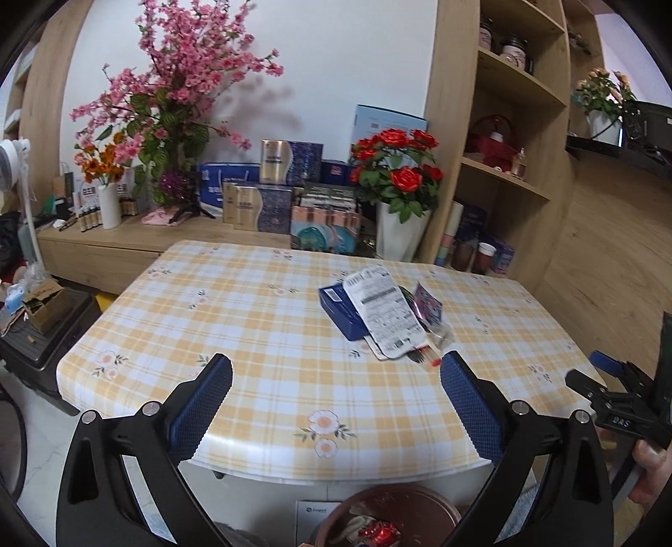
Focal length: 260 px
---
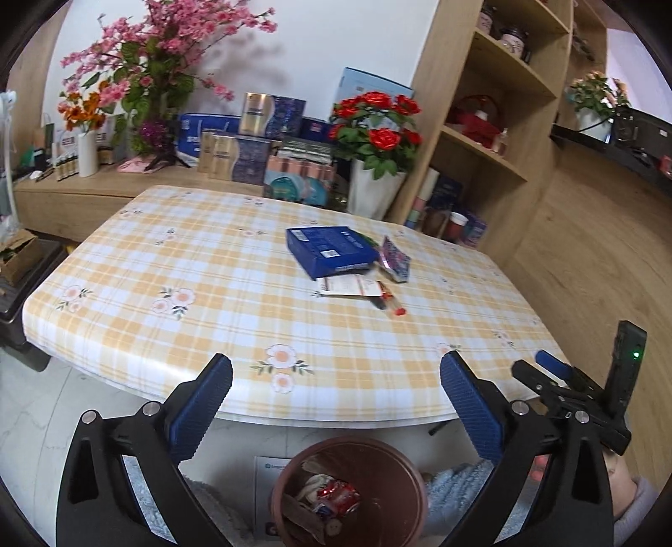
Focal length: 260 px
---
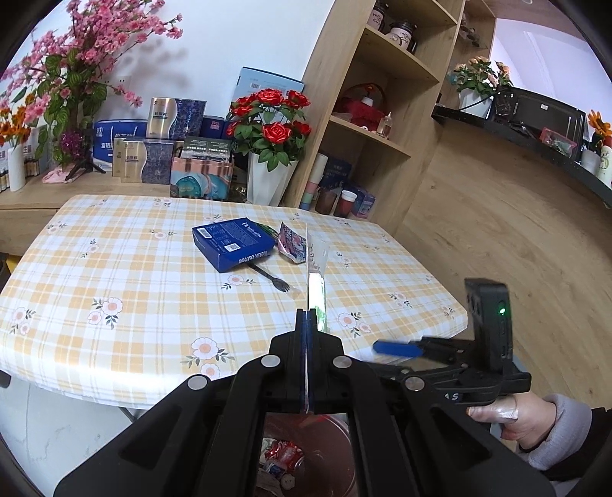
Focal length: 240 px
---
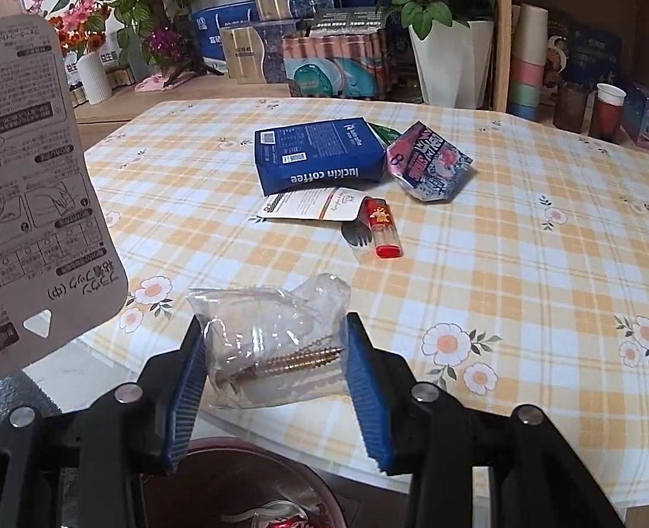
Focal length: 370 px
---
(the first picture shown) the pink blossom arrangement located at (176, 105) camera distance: 0.647 m.
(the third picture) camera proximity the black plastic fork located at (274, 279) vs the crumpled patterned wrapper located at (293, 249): The black plastic fork.
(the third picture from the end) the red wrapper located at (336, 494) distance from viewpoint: 0.444 m.
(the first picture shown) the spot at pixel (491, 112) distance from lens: 0.765 m.
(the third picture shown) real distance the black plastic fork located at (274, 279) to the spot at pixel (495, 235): 0.759 m.
